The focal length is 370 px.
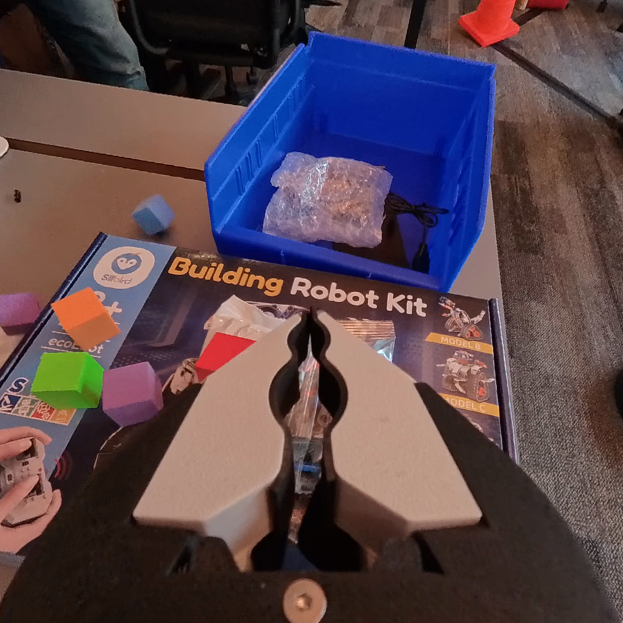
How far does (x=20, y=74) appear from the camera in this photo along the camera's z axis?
0.579 meters

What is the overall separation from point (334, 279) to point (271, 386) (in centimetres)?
20.5

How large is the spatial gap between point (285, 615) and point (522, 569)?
37mm

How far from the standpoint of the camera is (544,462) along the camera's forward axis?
969mm

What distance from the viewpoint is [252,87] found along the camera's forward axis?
7.092 ft

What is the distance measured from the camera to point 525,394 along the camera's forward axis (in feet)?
3.592

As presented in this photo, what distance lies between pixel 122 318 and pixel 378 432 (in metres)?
0.233

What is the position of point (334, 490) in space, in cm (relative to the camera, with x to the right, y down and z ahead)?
(0.4, 3.7, 7.0)

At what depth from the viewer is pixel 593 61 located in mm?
2596

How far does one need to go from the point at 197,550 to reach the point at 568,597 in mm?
56

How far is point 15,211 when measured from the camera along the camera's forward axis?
1.321 ft

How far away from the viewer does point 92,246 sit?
0.299 meters

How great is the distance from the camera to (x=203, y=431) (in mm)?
78

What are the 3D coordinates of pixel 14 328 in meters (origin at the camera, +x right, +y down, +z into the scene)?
(-0.245, 0.017, 0.299)

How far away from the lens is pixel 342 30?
8.898ft

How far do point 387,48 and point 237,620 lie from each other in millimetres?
529

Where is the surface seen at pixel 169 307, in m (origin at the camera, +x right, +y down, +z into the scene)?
(-0.103, 0.000, 0.265)

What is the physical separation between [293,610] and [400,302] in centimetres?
24.9
